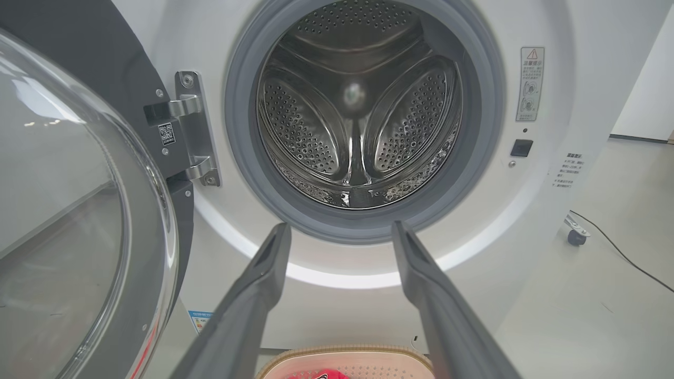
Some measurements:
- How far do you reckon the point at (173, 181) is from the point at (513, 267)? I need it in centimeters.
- 50.3 cm.
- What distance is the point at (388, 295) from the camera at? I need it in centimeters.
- 47.1 cm.
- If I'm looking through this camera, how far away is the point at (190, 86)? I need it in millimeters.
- 291 mm.
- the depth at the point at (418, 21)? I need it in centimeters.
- 31.1 cm.
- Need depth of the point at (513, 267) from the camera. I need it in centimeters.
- 40.5 cm.
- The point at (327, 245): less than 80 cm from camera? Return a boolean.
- True
